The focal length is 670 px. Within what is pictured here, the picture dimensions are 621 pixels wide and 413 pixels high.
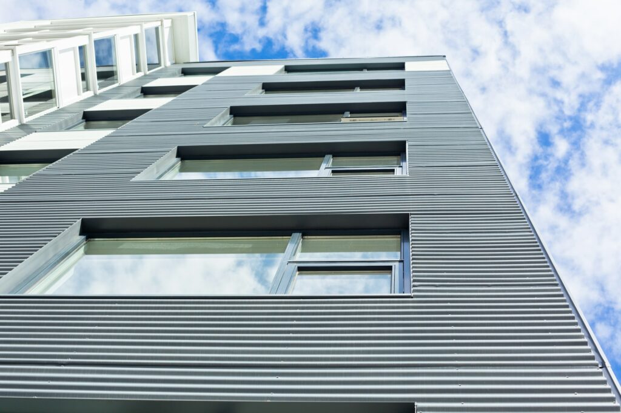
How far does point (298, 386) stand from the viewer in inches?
178

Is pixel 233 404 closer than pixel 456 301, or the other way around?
pixel 233 404

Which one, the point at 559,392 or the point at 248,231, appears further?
the point at 248,231

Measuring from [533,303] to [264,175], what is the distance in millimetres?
4718

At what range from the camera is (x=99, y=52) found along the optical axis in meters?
17.4

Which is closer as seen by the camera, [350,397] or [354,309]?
[350,397]

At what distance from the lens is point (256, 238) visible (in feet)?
23.2

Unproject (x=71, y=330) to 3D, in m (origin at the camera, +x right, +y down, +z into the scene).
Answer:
(-1.90, 0.99, 5.30)

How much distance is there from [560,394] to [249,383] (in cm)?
204

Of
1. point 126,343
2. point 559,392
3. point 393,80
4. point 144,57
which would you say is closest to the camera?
point 559,392

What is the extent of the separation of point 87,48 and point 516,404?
1526cm

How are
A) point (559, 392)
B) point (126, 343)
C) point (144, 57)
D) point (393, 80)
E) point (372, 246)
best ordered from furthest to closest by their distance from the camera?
point (144, 57)
point (393, 80)
point (372, 246)
point (126, 343)
point (559, 392)

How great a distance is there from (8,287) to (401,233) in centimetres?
385

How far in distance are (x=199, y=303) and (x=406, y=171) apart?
13.7 feet

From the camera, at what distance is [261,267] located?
21.0 feet

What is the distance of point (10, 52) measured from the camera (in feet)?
43.8

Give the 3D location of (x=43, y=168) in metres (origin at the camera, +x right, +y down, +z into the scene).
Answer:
(-3.84, -0.55, 9.59)

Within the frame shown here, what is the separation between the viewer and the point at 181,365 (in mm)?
4793

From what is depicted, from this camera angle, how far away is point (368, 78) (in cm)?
1543

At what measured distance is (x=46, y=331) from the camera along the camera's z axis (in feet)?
17.5

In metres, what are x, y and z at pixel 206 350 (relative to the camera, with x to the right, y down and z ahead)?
(-0.77, 1.07, 4.91)

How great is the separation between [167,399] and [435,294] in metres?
2.29

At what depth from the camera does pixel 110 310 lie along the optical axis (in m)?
5.55
